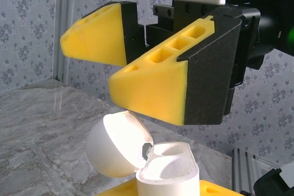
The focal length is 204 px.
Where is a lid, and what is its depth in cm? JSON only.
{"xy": [115, 144], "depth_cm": 6.0}
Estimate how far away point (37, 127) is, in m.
0.52
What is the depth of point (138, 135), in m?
0.08
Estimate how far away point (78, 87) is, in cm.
82.2
